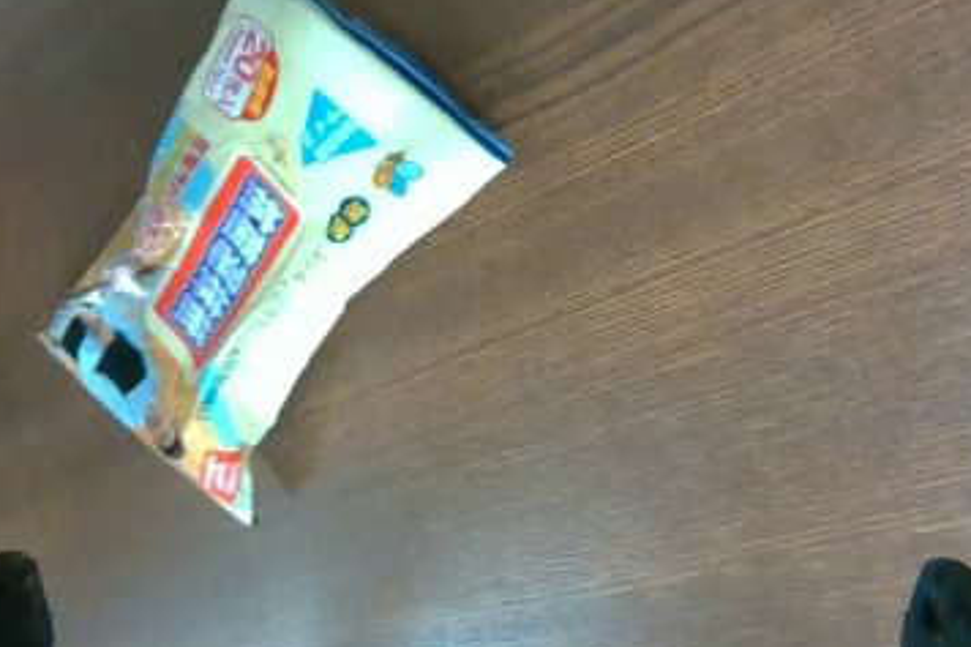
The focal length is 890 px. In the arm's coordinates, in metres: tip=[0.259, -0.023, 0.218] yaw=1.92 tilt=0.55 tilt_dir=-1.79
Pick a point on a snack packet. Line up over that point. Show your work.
Snack packet: at (325, 154)
Spot straight below the gripper: (791, 302)
Gap right in the picture ≈ -0.164 m
Gap up in the picture ≈ 0.048 m
Picture right, in the arm's axes = (cos(yaw), sin(yaw)) = (cos(1.92), sin(1.92)) = (-0.342, 0.940)
Picture up, in the arm's axes = (-sin(yaw), cos(yaw)) = (-0.940, -0.342)
Move = gap right × picture right + gap up × picture up = -0.164 × (-0.342, 0.940) + 0.048 × (-0.940, -0.342) = (0.011, -0.171) m
New position = tip + move = (0.259, -0.023) + (0.011, -0.171) = (0.270, -0.194) m
Length of the move = √(0.011² + (-0.171)²) = 0.171 m
Lined up already (within 0.02 m)? 0.171 ≥ 0.02, so no
